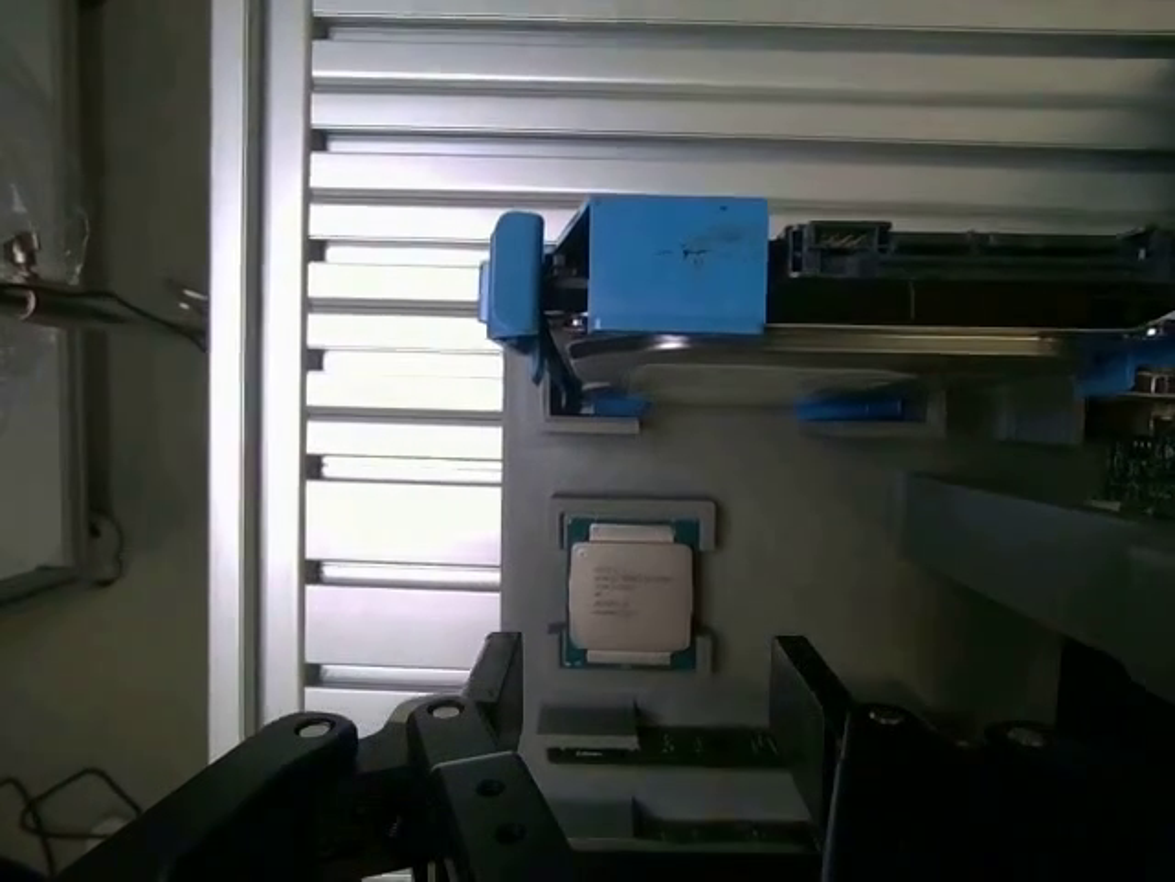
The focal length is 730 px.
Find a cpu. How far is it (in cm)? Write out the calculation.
Pixel: (630, 590)
Opposite edges: (630, 528), (630, 664)
Size in pixels = 664 - 528 = 136 px
Physical size ≈ 4.7 cm
Distance from the camera = focal length · physical size / size in pixels = 730 · 4.7 / 136 = 25.2 cm
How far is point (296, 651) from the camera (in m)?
0.273
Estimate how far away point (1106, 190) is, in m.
0.256
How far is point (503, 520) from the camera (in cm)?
26.2
